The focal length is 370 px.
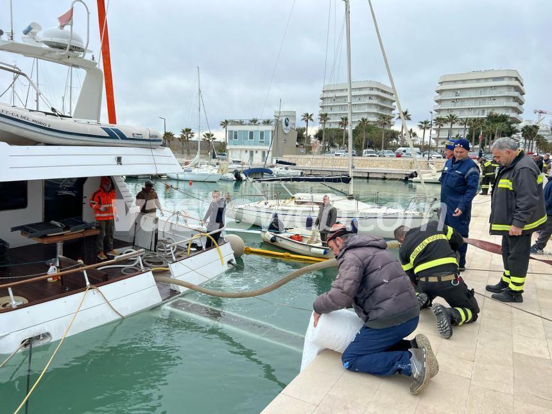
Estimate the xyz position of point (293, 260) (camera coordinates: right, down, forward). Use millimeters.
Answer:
(573, 1729, 11914)

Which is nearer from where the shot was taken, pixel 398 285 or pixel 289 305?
pixel 398 285

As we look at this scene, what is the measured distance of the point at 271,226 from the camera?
1496 centimetres

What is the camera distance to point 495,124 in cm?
7338

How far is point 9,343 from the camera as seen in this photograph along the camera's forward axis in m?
4.84

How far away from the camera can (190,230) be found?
934 centimetres

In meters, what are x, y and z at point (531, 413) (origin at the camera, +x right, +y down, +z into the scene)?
(2.05, 1.65, 2.94)

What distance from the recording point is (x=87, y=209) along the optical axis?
27.6 ft

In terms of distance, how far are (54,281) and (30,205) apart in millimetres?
2115

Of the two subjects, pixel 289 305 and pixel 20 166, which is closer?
pixel 20 166

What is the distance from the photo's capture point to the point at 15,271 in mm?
6516

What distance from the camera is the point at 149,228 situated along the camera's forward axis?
8.84 meters

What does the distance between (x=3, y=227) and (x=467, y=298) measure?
8232 millimetres

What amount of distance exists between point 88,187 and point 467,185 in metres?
7.82

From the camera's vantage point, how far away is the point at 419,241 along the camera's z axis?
14.0 feet

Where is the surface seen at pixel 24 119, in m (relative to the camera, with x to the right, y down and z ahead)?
(-3.83, -1.33, 5.59)

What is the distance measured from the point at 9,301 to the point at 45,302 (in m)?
0.70

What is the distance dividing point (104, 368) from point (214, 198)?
6.06 m

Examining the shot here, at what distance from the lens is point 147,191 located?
9164 millimetres

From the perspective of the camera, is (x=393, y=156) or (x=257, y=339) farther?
(x=393, y=156)

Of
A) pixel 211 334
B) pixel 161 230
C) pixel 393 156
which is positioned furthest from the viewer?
pixel 393 156

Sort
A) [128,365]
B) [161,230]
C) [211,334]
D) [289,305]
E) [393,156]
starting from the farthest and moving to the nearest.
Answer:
[393,156] > [161,230] > [289,305] > [211,334] > [128,365]

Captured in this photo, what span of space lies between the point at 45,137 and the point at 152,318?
11.5ft
